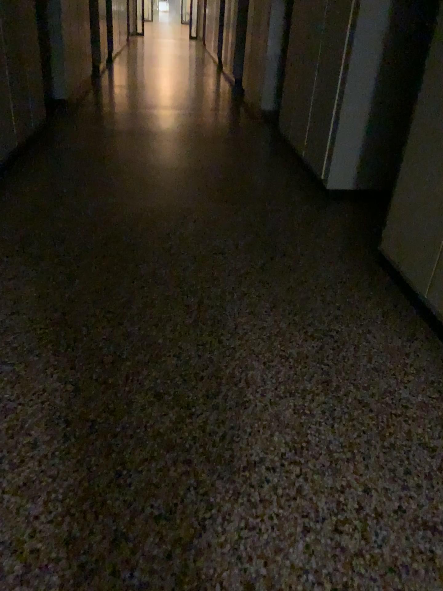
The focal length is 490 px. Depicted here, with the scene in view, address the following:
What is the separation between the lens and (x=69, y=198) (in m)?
3.72

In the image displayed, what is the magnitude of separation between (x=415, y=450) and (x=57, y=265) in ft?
6.74

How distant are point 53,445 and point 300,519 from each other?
33.6 inches

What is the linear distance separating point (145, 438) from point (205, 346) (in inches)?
23.8

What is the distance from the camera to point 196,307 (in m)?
2.51

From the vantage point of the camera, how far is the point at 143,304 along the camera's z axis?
2.50m

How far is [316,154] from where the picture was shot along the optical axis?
4.22 metres

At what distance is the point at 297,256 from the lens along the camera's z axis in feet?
10.2

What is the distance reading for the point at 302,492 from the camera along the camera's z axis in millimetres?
1585

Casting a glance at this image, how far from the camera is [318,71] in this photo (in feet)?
13.5

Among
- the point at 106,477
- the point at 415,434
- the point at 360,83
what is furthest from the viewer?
the point at 360,83

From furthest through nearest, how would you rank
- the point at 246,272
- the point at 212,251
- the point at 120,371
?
1. the point at 212,251
2. the point at 246,272
3. the point at 120,371

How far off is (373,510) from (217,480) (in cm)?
50

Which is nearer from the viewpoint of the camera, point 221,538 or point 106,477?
point 221,538

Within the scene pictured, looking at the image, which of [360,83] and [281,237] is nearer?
[281,237]

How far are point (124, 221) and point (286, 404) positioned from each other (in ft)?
6.44

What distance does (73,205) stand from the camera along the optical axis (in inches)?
142

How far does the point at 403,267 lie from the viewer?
8.84 ft

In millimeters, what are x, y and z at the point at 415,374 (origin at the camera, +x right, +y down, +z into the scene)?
(853, 372, 2154)

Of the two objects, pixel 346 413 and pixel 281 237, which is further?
pixel 281 237

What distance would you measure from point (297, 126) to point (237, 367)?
3350 mm

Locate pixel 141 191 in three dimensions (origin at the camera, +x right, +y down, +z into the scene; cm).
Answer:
(-64, -78, 396)

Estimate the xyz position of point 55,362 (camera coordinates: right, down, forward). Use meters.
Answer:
(-0.70, 0.31, 2.07)
